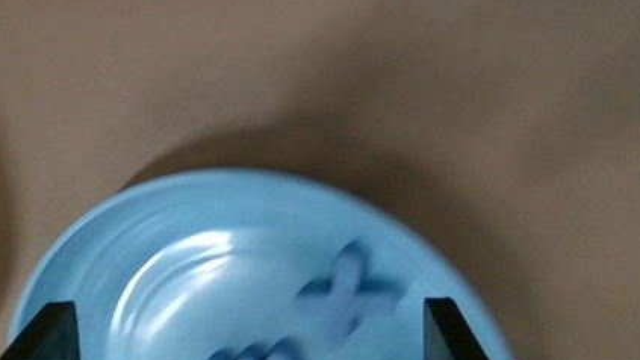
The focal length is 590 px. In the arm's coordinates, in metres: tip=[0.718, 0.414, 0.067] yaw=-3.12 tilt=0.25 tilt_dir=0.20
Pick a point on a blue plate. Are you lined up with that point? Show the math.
Blue plate: at (248, 301)
Where the gripper would land: (295, 233)
Gap right in the image ≈ -0.020 m
Gap up in the image ≈ -0.031 m
Image right, in the arm's axes = (cos(yaw), sin(yaw)) = (cos(-3.12), sin(-3.12)) = (-1.000, -0.022)
Image up, in the arm's axes = (-sin(yaw), cos(yaw)) = (0.022, -1.000)
Move = gap right · image right + gap up · image up = -0.020 · (-1.000, -0.022) + (-0.031) · (0.022, -1.000) = (0.019, 0.031) m
Target = tip + move = (0.718, 0.414) + (0.019, 0.031) = (0.737, 0.445) m
Distance to move = √(0.019² + 0.031²) = 0.036 m
Lined up (within 0.02 m)? 0.036 ≥ 0.02, so no
